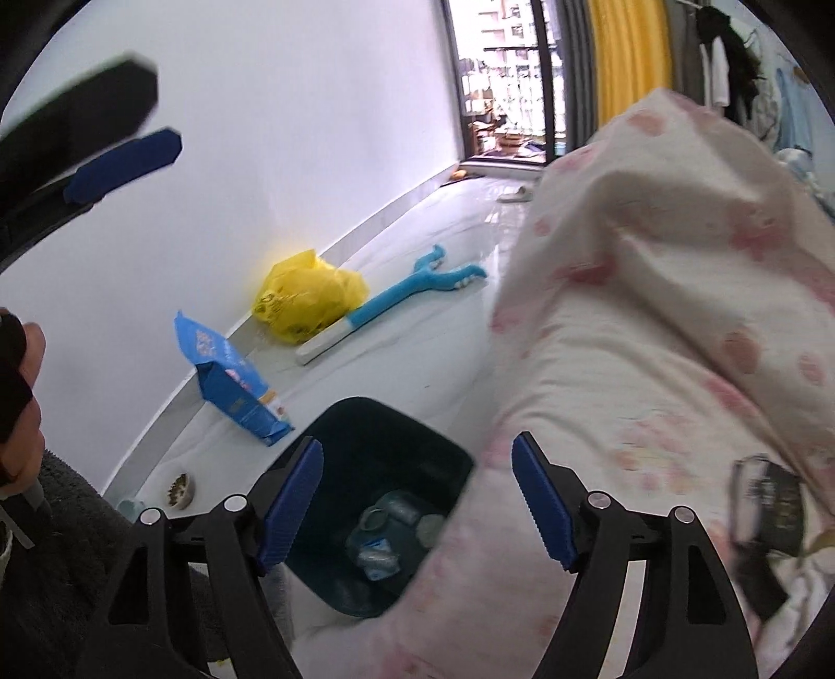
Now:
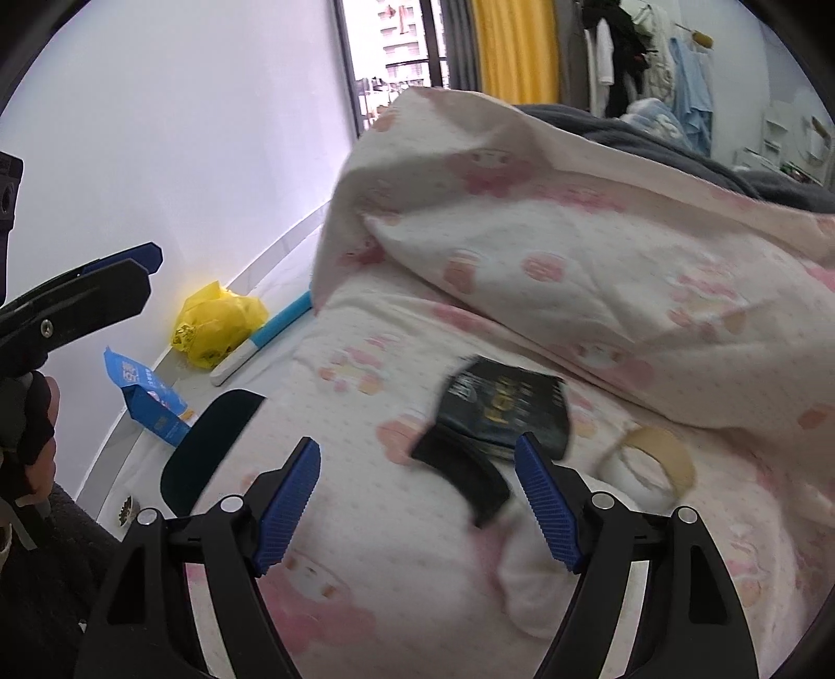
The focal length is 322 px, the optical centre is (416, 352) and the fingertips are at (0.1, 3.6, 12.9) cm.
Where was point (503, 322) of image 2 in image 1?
[766, 410]
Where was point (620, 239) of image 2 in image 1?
out of view
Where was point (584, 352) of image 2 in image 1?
[812, 453]
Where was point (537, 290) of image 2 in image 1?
[805, 390]
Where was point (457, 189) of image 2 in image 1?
[723, 237]
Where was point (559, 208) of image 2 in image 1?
[815, 301]
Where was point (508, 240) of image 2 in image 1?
[784, 326]
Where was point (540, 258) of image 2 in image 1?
[810, 357]
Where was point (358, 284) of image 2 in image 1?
[592, 313]
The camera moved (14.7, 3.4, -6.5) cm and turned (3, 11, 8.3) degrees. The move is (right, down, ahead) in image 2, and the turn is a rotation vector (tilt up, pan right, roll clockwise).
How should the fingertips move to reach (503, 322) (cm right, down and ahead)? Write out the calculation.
In image 1: (766, 410)
Lens distortion: too large to triangulate
Depth: about 21.4 cm
Right of the camera: about 5.9 cm
Down from the camera: about -2.1 cm
From the fingertips = (right, down, depth) - fingertips = (5.9, -2.1, 21.4) - (0.1, 3.6, 12.9) = (5.8, -5.7, 8.5) cm
Between the fingers? no
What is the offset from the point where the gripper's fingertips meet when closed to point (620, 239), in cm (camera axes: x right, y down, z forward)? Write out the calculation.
In image 1: out of view, so can't triangulate
Depth: about 16.0 cm
Right of the camera: about 12.5 cm
Down from the camera: about -6.9 cm
From the fingertips = (right, down, depth) - fingertips = (12.5, -6.9, 16.0) - (0.1, 3.6, 12.9) = (12.4, -10.5, 3.1) cm
Between the fingers? no
